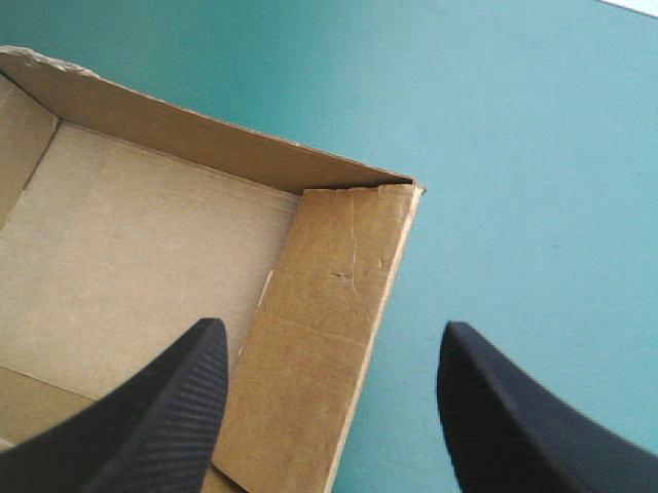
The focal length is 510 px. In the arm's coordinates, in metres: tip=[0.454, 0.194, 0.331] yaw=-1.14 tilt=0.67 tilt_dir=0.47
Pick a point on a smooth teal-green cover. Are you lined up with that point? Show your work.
Smooth teal-green cover: at (517, 105)
Spot straight below the gripper: (336, 369)
Gap right in the picture ≈ 0.136 m
Gap up in the picture ≈ 0.203 m
Picture right, in the arm's axes = (cos(yaw), sin(yaw)) = (cos(-1.14), sin(-1.14)) = (0.418, -0.909)
Picture up, in the arm's axes = (-sin(yaw), cos(yaw)) = (0.909, 0.418)
Move = gap right × picture right + gap up × picture up = 0.136 × (0.418, -0.909) + 0.203 × (0.909, 0.418) = (0.241, -0.039) m
New position = tip + move = (0.454, 0.194) + (0.241, -0.039) = (0.695, 0.155) m
Length of the move = √(0.241² + (-0.039)²) = 0.244 m
Lined up (within 0.02 m)? 0.244 ≥ 0.02, so no
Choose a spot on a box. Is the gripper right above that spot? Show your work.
Box: at (154, 216)
Spot straight below the gripper: (336, 369)
Gap right in the picture ≈ -0.137 m
Gap up in the picture ≈ 0.109 m
Picture right, in the arm's axes = (cos(yaw), sin(yaw)) = (cos(-1.14), sin(-1.14)) = (0.418, -0.909)
Picture up, in the arm's axes = (-sin(yaw), cos(yaw)) = (0.909, 0.418)
Move = gap right × picture right + gap up × picture up = -0.137 × (0.418, -0.909) + 0.109 × (0.909, 0.418) = (0.042, 0.170) m
New position = tip + move = (0.454, 0.194) + (0.042, 0.170) = (0.496, 0.364) m
Length of the move = √(0.042² + 0.170²) = 0.175 m
Lined up (within 0.02 m)? 0.175 ≥ 0.02, so no
